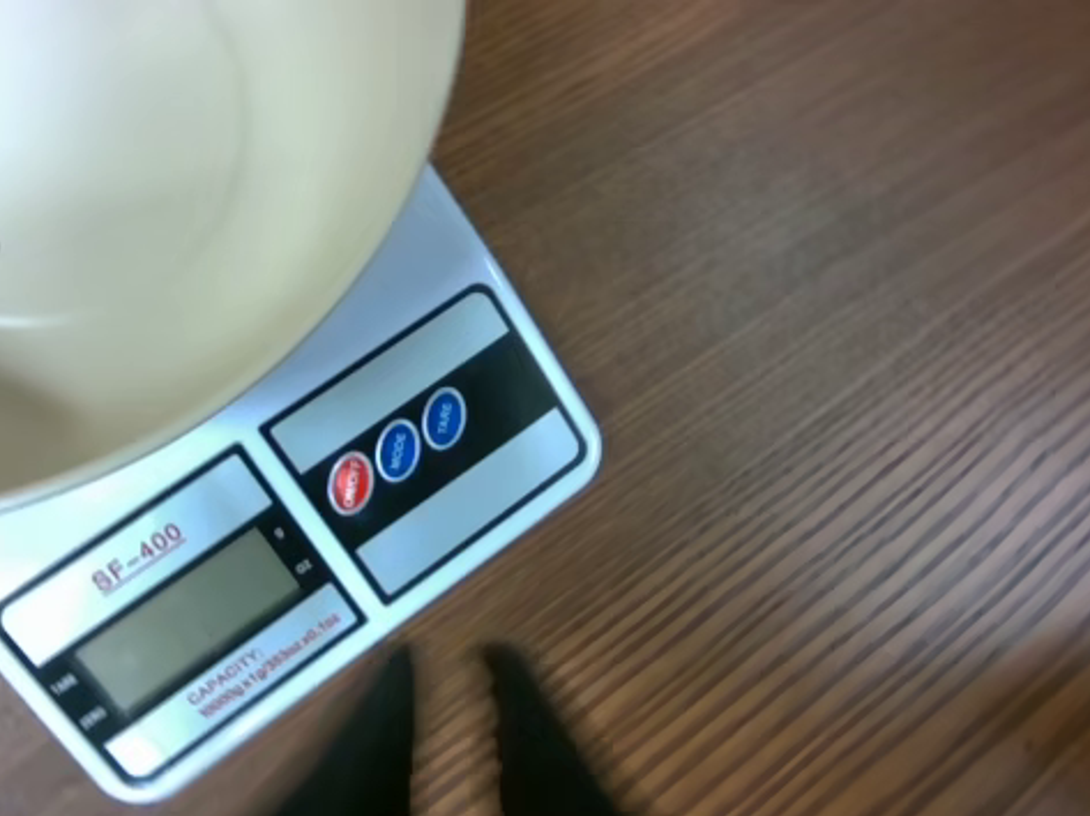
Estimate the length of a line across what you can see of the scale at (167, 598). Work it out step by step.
Physical size ≈ 15.1 cm
Edge pixels: (10, 683), (531, 322)
Size in pixels = √((531 - 10)² + (683 - 322)²) = 634 px
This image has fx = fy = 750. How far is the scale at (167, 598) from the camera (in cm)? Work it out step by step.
Distance = focal length × physical size / size in pixels = 750 × 15.1 / 634 = 17.9 cm
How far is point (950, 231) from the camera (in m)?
0.247
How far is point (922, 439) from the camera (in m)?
0.243
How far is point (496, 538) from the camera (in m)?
0.197
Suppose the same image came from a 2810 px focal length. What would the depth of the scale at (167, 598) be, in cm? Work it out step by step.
Distance = focal length × physical size / size in pixels = 2810 × 15.1 / 634 = 66.9 cm
